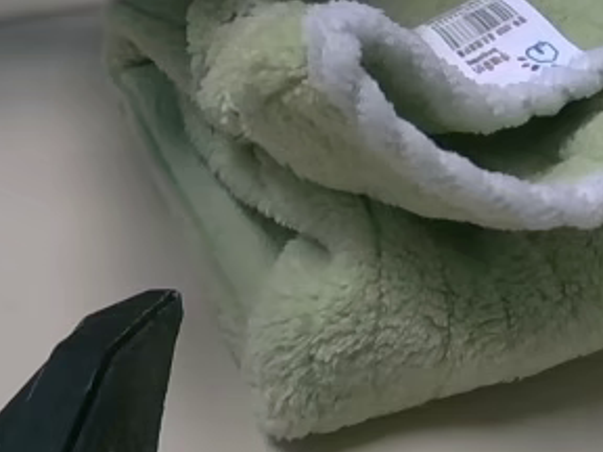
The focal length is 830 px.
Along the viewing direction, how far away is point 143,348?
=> 0.106 m
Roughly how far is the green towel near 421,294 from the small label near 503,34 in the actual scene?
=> 0.057 m
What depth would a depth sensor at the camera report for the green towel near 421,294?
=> 0.161 m
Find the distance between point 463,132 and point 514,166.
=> 0.013 m
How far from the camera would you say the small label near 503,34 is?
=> 0.172 m
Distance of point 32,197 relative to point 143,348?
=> 0.133 m
